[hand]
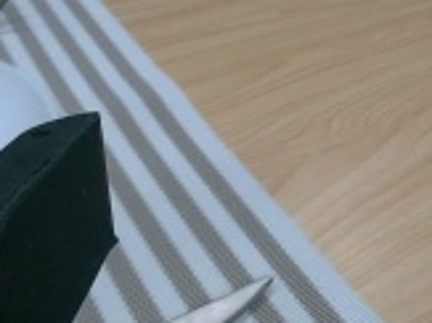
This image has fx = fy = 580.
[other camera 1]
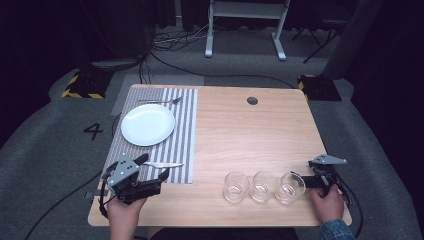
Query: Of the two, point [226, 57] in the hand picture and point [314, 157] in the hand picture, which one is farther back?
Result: Point [226, 57] in the hand picture
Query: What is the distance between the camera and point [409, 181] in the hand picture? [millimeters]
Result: Approx. 326 mm
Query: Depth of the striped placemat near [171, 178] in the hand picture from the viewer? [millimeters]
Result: Approx. 327 mm
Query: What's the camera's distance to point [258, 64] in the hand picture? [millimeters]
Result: Approx. 414 mm
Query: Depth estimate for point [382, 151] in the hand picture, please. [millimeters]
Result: Approx. 344 mm
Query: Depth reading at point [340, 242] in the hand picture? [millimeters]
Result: Approx. 292 mm
